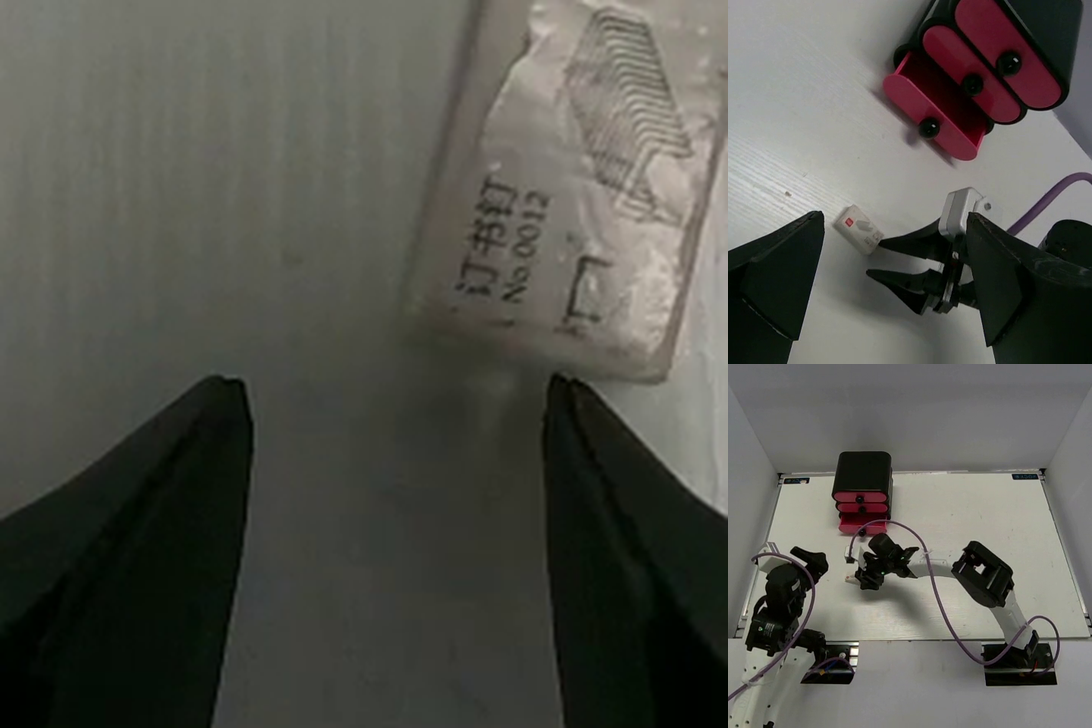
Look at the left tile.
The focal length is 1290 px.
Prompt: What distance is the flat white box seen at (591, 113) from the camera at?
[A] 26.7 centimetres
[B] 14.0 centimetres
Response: [B]

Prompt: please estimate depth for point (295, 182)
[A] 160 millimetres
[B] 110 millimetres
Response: [A]

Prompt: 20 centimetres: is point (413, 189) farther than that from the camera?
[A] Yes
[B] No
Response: [B]

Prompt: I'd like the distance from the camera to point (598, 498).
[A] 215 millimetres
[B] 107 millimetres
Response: [B]

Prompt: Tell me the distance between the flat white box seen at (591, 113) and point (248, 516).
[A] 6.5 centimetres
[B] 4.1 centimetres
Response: [A]

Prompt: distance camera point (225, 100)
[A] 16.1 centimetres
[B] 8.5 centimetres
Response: [A]

